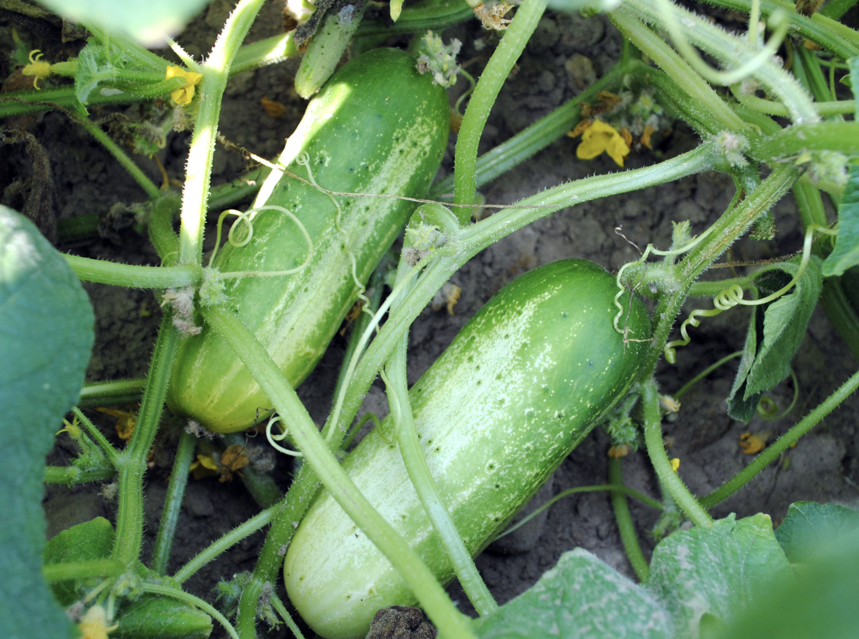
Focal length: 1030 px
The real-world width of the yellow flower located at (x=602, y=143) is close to 21 millimeters.
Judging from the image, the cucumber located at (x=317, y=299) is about 159 millimeters long.
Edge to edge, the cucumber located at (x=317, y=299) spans 52 millimeters.
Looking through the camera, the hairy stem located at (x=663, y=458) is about 382 millimeters away.
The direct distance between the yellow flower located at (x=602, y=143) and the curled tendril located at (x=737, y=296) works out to 102 millimeters.
